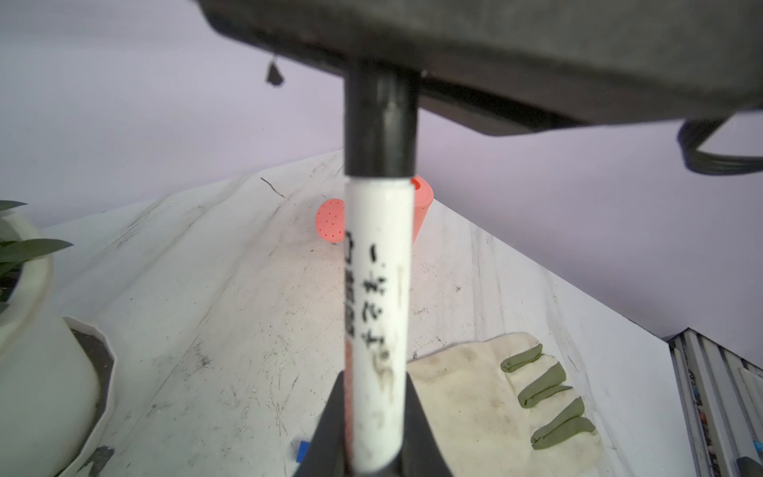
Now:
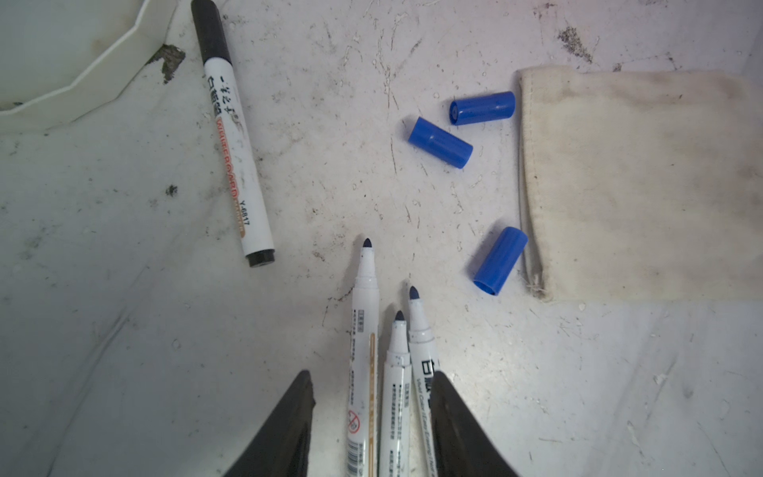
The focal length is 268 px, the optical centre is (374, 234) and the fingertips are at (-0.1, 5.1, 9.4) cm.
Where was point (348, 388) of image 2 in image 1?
out of view
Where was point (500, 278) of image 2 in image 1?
out of view
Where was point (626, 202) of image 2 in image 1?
[446, 448]
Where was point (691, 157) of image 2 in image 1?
[466, 403]
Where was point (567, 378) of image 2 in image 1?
out of view
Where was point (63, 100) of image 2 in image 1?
out of view
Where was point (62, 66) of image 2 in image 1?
out of view
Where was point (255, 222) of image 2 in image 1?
out of view
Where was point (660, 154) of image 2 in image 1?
[451, 407]
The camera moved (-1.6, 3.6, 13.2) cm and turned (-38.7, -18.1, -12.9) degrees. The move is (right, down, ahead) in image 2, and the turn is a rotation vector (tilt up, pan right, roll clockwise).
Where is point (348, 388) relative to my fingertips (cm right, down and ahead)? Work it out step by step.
Same point in image 1: out of view, so can't triangulate
Depth by eye ≈ 13.5 cm
Right of the camera ≈ -1.3 cm
Down from the camera ≈ 7.2 cm
From the fingertips = (right, down, depth) - fingertips = (-1.3, 7.2, 13.5) - (-0.1, 5.1, 9.4) = (-1.2, 2.1, 4.1) cm
Between the fingers? no
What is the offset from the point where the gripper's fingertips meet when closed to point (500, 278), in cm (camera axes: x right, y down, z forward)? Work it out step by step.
Same point in image 1: out of view, so can't triangulate
Depth by eye ≈ 13.7 cm
Right of the camera ≈ 6.5 cm
Down from the camera ≈ 2.1 cm
From the fingertips = (right, down, depth) - fingertips = (6.5, 2.1, 13.7) - (-0.1, 5.1, 9.4) = (6.6, -3.0, 4.3) cm
Between the fingers? no
